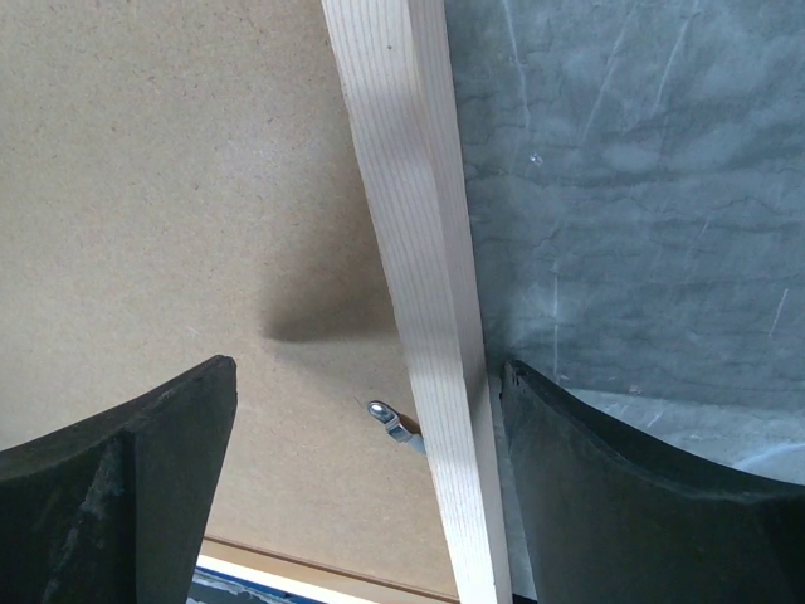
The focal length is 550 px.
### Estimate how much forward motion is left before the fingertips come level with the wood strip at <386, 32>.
0.7 inches

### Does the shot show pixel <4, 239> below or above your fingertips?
above

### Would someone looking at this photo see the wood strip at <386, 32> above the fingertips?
yes

